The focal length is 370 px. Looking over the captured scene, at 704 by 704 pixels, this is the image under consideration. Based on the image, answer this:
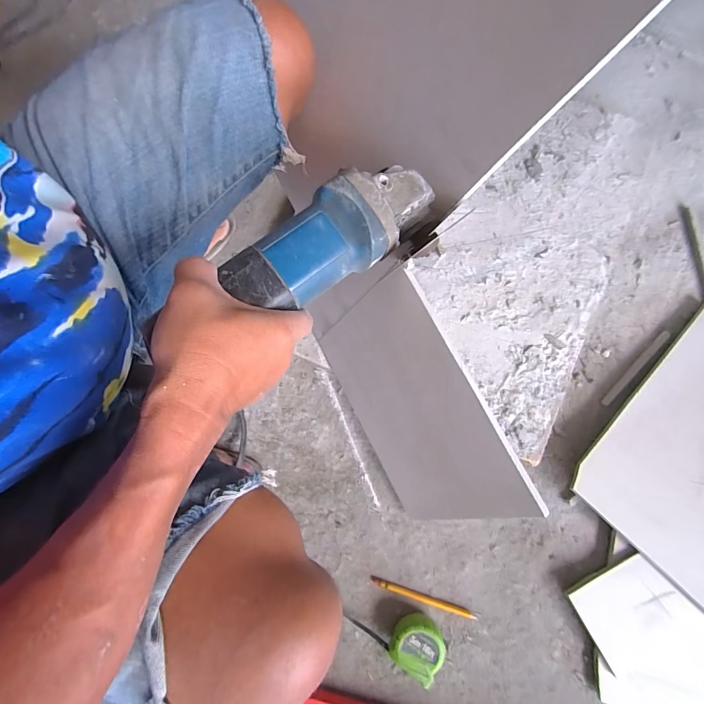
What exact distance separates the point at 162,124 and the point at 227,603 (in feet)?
1.231

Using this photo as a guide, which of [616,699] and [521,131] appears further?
[616,699]

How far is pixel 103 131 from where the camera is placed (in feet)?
1.041

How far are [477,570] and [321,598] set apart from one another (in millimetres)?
357

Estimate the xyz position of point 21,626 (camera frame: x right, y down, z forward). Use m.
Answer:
(-0.160, 0.133, 0.180)

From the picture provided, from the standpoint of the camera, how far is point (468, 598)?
0.506 m

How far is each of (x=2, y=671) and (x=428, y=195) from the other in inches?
15.09

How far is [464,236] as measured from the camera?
1.911 ft

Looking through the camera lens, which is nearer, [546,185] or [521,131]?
[521,131]

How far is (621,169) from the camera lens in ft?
1.954

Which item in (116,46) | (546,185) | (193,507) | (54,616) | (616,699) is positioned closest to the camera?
(54,616)

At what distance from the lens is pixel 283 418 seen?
0.565 m

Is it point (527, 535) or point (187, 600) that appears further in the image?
point (527, 535)

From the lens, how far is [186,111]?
12.64 inches

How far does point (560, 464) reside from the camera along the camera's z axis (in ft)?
1.755

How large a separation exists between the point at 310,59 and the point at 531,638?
28.41 inches

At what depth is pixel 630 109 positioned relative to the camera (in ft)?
2.060

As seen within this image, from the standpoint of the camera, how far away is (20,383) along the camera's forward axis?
0.679ft

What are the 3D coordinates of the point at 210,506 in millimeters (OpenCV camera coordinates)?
(-100, 109, 263)

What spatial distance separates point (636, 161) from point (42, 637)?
2.836 feet

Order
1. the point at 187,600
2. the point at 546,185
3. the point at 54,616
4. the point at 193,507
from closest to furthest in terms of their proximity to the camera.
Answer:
the point at 54,616 < the point at 187,600 < the point at 193,507 < the point at 546,185

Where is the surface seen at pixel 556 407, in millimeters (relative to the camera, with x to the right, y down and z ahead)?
(294, 80, 534)

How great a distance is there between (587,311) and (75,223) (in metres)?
0.625
